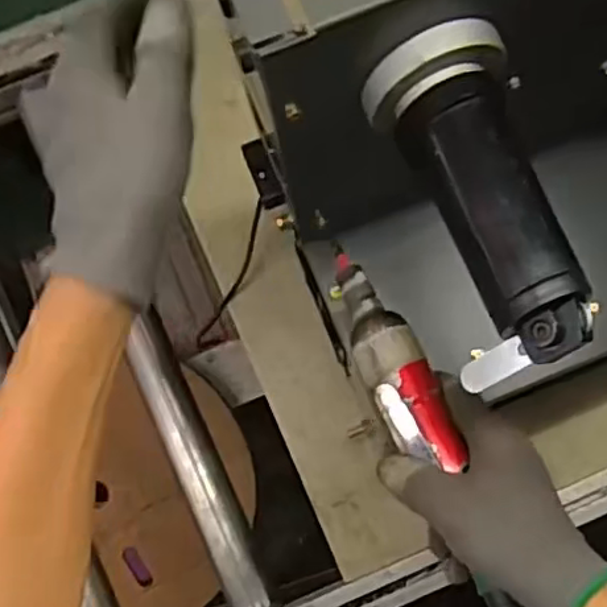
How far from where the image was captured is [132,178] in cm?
36.6

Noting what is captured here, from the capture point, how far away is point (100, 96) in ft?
1.259

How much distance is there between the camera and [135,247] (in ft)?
1.227

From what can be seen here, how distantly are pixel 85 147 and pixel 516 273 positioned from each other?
8.33 inches

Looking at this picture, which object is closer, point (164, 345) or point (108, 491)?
point (164, 345)

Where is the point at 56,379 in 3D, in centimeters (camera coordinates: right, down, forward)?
(-11.3, 3.9, 36.5)

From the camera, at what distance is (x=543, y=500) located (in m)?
0.387

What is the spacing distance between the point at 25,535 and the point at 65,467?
35 mm

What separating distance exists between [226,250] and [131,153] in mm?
388

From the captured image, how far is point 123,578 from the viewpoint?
93.2cm

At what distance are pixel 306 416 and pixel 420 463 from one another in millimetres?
328

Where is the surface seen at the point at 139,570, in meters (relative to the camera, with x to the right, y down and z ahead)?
(-0.206, 0.344, 0.942)

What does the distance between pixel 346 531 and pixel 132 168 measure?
0.453 meters

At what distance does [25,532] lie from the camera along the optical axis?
0.352 meters

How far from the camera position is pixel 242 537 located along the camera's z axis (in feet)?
2.429

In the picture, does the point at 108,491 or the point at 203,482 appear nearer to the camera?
the point at 203,482

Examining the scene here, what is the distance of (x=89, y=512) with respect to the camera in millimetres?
379

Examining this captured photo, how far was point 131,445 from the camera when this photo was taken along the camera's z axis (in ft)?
3.128

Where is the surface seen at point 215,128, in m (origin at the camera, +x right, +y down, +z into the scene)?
(-0.075, -0.150, 0.730)
